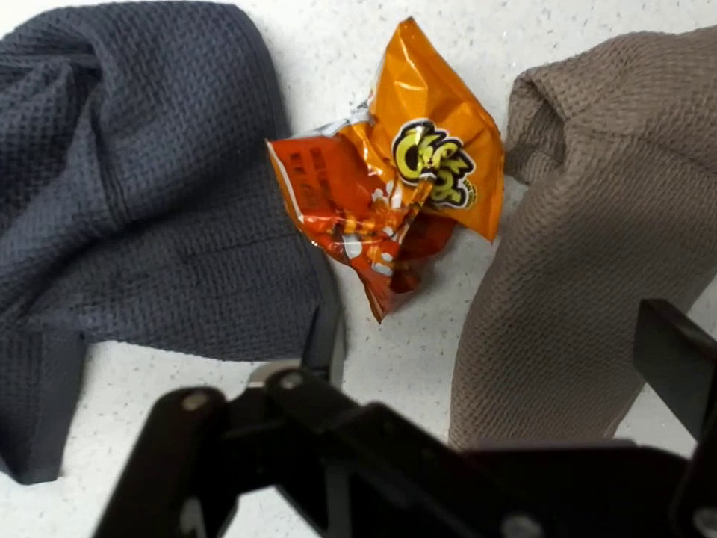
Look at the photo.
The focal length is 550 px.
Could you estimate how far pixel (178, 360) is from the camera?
31.6 cm

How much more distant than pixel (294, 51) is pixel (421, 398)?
5.5 cm

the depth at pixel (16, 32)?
25.3 cm

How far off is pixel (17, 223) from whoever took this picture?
24.2 cm

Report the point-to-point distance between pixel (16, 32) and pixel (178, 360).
17.8 cm

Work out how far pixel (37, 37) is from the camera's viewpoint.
25.1 cm

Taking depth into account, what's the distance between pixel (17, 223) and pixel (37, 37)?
8.5 cm

